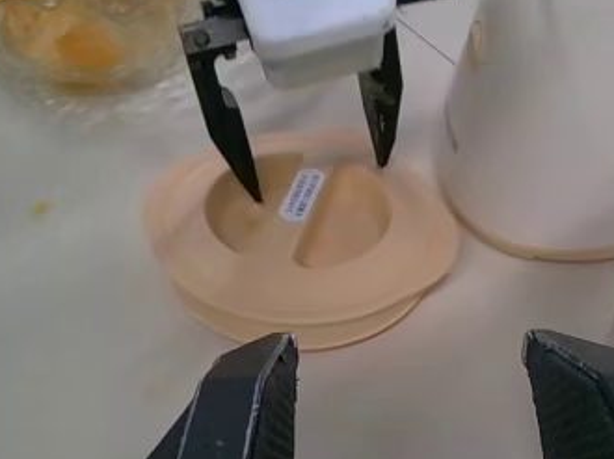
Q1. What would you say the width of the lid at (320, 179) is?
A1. 127 mm.

